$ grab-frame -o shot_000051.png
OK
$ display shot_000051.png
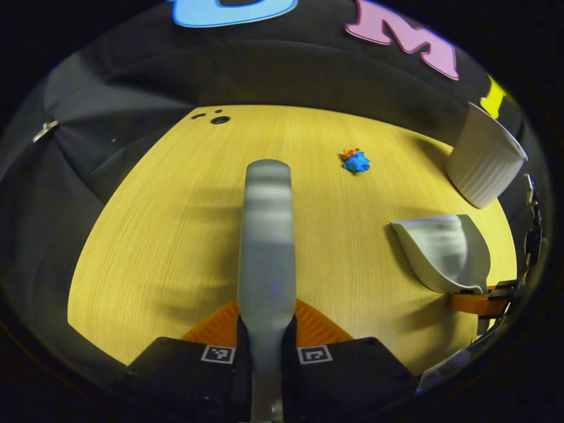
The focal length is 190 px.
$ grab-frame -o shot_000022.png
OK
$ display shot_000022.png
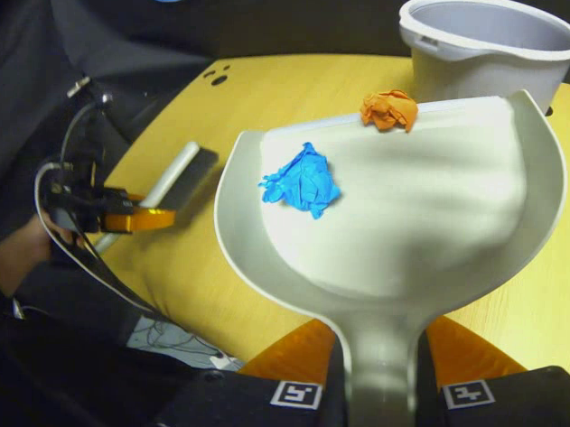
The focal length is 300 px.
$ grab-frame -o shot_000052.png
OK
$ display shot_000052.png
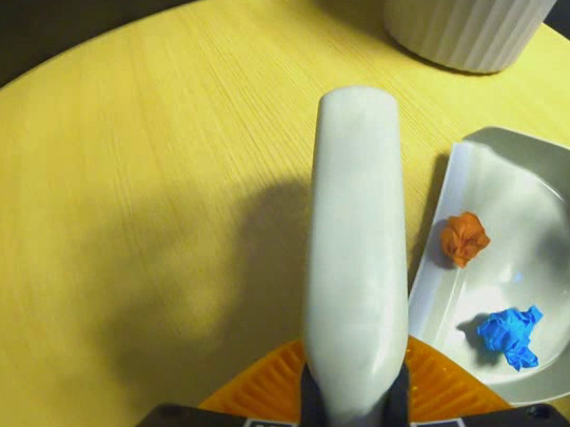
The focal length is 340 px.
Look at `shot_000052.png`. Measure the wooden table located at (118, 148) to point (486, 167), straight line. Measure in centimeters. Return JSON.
{"answer_cm": 30.7}

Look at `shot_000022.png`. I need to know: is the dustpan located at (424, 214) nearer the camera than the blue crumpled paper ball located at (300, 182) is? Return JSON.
{"answer": true}

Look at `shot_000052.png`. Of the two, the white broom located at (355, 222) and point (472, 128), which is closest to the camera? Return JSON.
{"answer": "white broom located at (355, 222)"}

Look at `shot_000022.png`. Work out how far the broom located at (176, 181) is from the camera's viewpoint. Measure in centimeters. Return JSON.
{"answer_cm": 31.0}

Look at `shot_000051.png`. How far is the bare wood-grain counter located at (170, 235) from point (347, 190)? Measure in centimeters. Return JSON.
{"answer_cm": 27.3}

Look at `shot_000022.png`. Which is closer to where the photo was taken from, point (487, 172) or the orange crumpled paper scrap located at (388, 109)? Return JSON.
{"answer": "point (487, 172)"}

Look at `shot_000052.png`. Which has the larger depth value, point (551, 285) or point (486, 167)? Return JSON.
{"answer": "point (486, 167)"}

